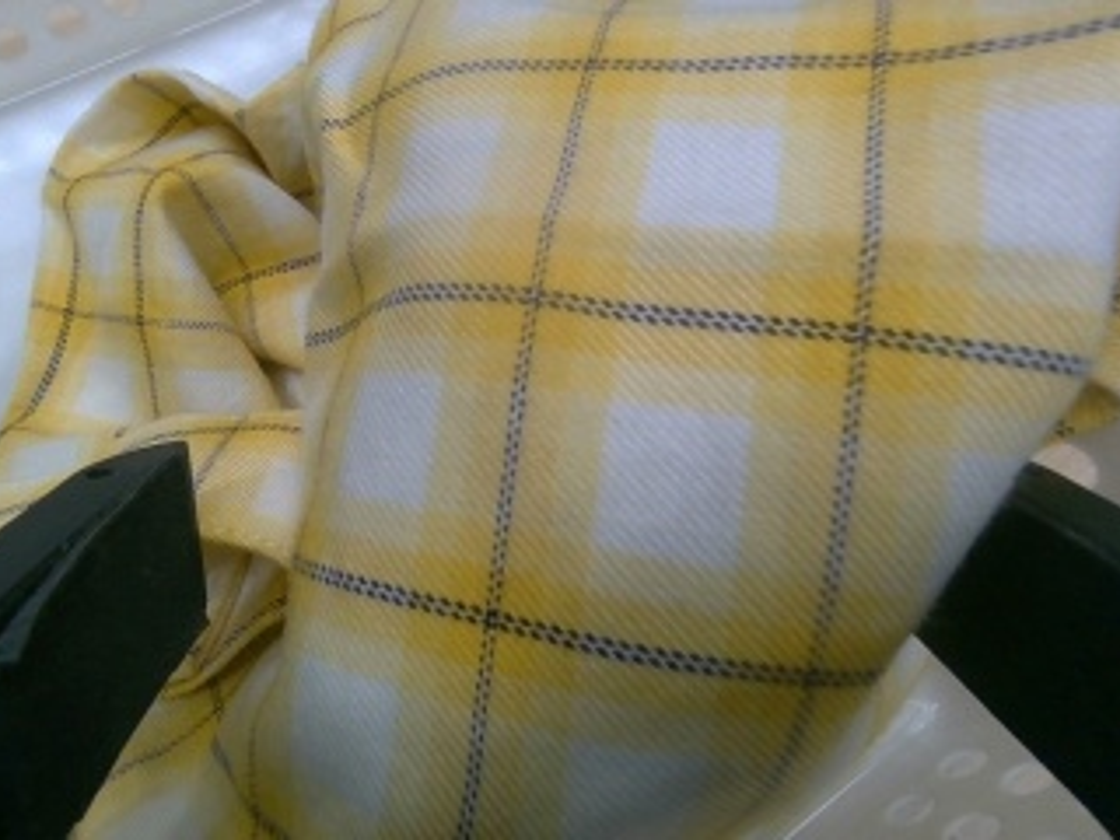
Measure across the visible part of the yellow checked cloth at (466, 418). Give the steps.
True size: about 18.2 cm
Edge pixels: (8, 418), (1107, 418)
Apparent size = 1107 - 8 = 1099 px
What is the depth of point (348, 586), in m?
0.08
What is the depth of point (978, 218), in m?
0.07
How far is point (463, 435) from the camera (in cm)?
7.5
